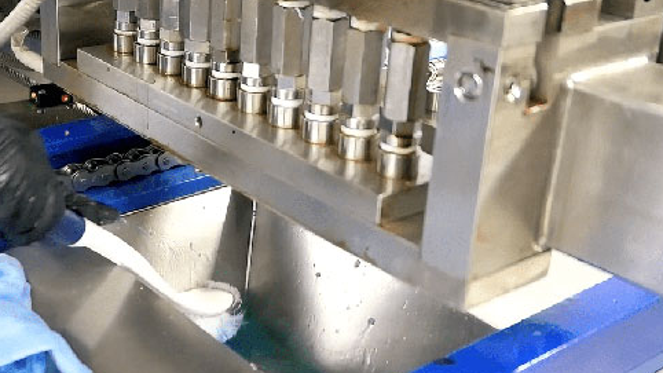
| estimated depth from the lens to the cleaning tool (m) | 1.45 |
